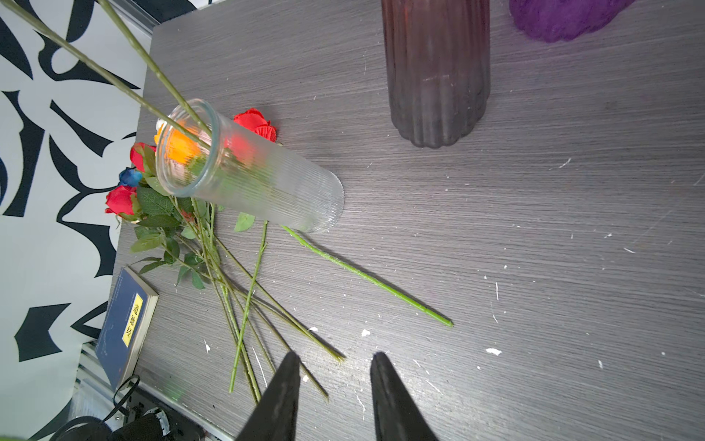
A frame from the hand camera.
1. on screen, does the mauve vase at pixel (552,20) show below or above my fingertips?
above
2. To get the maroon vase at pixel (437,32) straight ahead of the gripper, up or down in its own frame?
up
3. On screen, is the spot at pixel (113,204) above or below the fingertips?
above
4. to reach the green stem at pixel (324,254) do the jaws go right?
no
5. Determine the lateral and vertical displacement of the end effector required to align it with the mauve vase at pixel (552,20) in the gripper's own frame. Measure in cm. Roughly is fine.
21 to the right, 14 up
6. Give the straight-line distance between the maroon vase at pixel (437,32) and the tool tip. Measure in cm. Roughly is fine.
19
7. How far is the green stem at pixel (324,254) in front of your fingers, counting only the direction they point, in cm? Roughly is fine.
22
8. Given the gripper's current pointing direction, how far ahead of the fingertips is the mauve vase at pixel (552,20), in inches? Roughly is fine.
9
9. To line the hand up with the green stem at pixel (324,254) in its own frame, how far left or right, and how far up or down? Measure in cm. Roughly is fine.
1 to the left, 10 down
